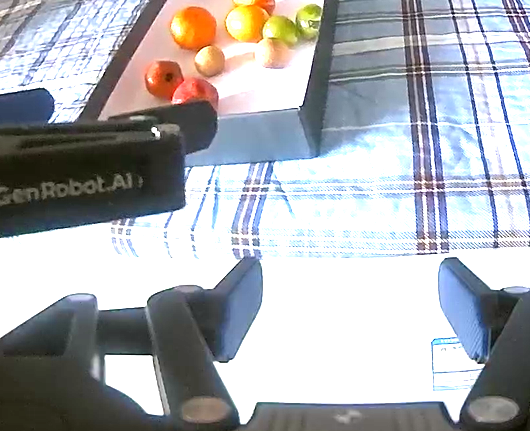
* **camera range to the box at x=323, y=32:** 33.5 cm
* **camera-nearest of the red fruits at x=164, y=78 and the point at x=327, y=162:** the point at x=327, y=162
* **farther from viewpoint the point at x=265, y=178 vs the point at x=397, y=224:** the point at x=265, y=178
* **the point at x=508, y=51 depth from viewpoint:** 30.9 cm
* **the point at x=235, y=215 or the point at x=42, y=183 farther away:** the point at x=235, y=215
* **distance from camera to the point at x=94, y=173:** 13.0 cm
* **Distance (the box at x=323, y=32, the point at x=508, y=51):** 13.7 cm
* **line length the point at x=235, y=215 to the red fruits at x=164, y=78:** 14.3 cm
